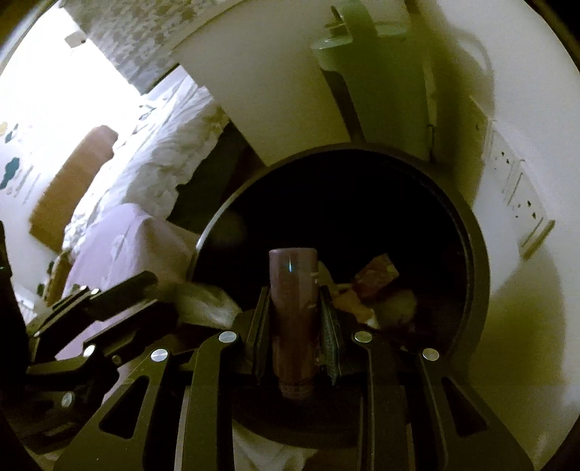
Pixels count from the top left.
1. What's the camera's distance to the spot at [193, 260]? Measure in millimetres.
234
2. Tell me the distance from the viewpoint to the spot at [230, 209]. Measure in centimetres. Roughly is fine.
25
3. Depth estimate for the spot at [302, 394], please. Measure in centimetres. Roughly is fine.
10
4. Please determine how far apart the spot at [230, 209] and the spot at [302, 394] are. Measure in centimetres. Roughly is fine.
21
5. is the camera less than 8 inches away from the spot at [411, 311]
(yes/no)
No
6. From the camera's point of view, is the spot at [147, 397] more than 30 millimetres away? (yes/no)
Yes
